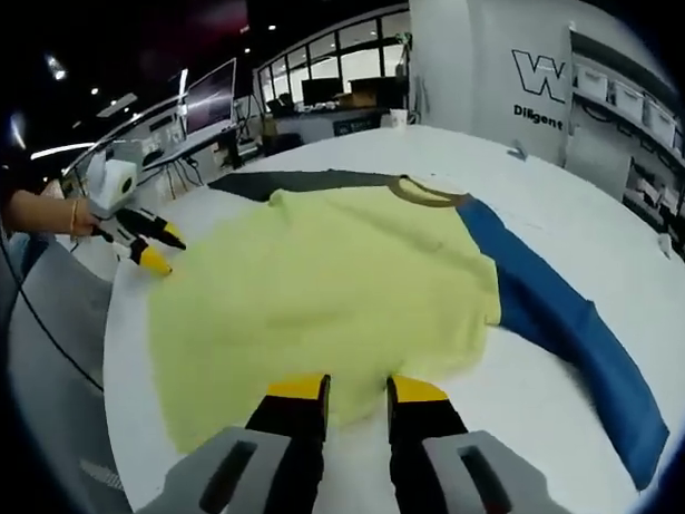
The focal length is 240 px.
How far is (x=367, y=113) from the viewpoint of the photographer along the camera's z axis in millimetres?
2011

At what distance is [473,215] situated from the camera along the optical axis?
0.884 ft

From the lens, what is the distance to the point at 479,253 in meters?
0.215

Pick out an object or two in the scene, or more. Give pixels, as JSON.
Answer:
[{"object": "blue sleeve", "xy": [560, 336]}]

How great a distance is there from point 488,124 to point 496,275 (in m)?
2.615

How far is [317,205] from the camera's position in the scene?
1.070ft

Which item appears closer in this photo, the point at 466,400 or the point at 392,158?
the point at 466,400

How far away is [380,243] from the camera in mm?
246

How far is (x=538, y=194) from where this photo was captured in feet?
1.105

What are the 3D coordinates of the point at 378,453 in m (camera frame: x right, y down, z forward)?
(0.020, 0.113, 0.100)

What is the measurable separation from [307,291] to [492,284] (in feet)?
0.547

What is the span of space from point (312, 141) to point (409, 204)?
231.5cm

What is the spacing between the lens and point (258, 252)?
0.263 metres

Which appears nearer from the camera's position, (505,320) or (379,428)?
(379,428)

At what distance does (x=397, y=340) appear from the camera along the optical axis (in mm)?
155

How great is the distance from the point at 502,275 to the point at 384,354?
0.442 ft

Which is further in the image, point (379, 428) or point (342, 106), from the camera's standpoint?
point (342, 106)

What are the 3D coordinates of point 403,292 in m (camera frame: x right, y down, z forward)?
(0.051, 0.029, 0.189)
